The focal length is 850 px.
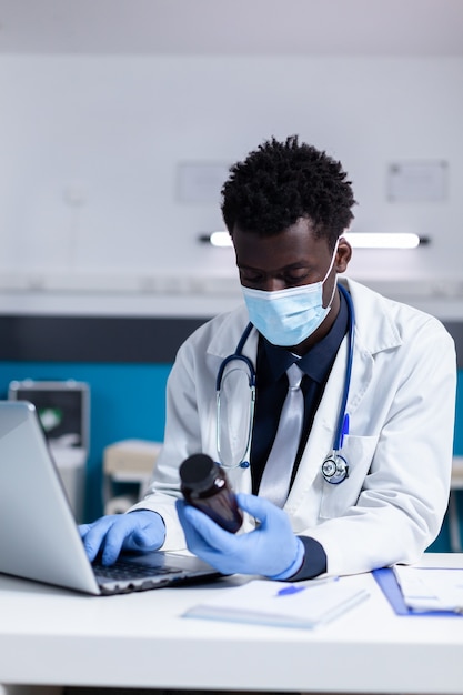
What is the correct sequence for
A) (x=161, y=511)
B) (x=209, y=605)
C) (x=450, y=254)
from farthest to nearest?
(x=450, y=254) > (x=161, y=511) > (x=209, y=605)

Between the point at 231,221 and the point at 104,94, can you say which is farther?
the point at 104,94

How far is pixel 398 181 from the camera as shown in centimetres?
400

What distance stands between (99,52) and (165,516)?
336 cm

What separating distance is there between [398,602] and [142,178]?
343 centimetres

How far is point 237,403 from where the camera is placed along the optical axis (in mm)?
1535

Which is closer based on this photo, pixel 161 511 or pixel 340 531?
pixel 340 531

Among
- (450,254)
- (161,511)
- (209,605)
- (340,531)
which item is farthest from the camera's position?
(450,254)

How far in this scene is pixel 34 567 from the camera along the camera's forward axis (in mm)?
975

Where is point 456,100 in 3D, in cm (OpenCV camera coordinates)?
(107, -117, 405)

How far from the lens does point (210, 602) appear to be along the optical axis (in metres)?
0.86

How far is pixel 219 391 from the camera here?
1540 millimetres

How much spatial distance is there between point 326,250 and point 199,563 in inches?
24.1

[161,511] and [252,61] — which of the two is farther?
[252,61]

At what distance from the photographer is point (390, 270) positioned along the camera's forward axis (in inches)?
157

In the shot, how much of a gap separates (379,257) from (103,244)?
131 cm

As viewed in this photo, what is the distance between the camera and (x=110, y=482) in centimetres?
384

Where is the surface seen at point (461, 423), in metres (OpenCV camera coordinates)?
(1.04, 0.34, 3.85)

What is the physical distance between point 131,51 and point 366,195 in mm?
1348

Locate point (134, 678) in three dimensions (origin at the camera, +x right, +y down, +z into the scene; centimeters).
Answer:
(-9, 30, 76)

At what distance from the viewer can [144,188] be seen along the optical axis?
4109 mm

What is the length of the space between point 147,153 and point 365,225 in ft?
3.64

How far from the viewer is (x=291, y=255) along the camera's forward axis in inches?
55.2
